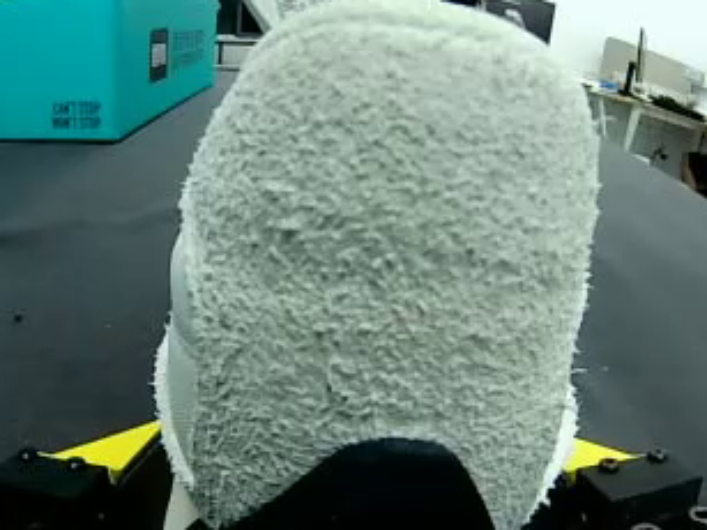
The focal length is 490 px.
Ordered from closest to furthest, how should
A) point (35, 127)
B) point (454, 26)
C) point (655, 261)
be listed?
point (454, 26), point (655, 261), point (35, 127)

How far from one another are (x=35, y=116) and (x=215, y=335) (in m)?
0.43

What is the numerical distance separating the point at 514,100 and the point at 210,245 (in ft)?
0.15

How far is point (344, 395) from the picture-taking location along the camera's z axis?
0.07 metres

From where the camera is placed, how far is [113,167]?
33.4cm

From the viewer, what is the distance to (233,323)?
6.6 centimetres

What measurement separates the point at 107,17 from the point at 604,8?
351.5cm

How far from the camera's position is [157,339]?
0.17 metres

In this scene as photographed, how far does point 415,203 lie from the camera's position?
62 mm

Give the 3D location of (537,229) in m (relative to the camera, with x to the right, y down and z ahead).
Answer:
(0.026, -0.005, 0.065)

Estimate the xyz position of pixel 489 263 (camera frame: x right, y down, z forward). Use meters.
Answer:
(0.018, 0.000, 0.064)

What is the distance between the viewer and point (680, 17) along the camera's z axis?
108.36 inches

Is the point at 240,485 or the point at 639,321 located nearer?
the point at 240,485

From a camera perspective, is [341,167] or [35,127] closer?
[341,167]

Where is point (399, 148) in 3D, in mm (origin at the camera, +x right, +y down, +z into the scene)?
(6, -15, 60)

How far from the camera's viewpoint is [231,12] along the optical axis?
93.16 inches

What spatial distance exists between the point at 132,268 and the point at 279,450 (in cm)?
17.4

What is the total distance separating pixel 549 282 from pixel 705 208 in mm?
543

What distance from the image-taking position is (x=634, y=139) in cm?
277.7

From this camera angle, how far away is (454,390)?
0.07 meters

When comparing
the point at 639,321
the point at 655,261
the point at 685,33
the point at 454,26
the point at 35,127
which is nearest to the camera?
the point at 454,26
